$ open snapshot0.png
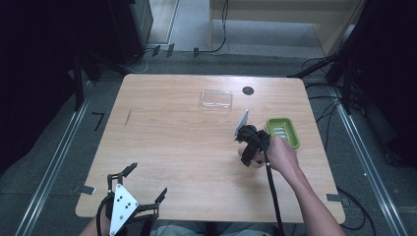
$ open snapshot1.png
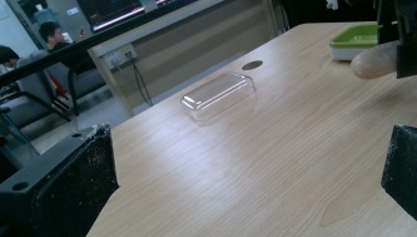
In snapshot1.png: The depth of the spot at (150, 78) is 1.615 m.
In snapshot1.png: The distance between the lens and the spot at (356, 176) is 0.262 m.
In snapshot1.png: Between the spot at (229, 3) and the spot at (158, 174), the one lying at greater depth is the spot at (229, 3).
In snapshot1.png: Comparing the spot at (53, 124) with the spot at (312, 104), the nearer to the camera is the spot at (312, 104).
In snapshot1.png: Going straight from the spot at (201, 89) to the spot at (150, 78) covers 1.094 m.
